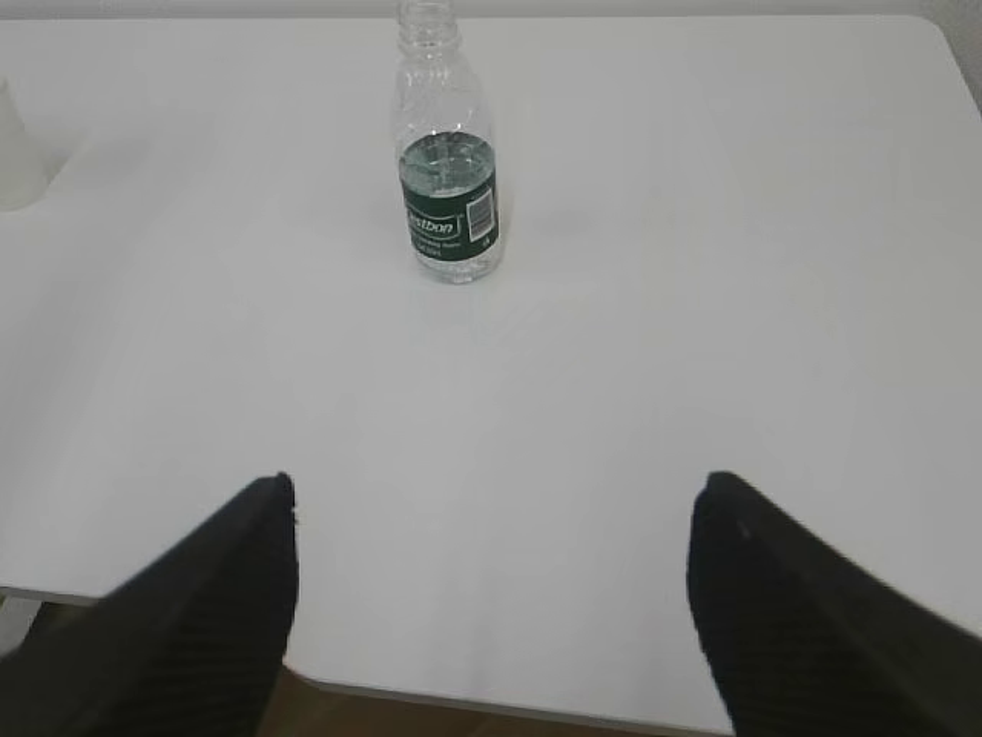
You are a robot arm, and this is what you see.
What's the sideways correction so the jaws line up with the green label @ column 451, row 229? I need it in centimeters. left: 1.5 cm
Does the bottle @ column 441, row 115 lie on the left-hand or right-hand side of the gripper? left
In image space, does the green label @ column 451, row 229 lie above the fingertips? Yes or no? yes
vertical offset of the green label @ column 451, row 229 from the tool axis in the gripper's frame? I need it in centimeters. down: 5.3 cm
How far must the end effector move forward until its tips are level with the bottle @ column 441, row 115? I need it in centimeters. 32.0 cm
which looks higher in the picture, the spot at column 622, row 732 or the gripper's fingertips the gripper's fingertips
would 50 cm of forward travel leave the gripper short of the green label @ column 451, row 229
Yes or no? no
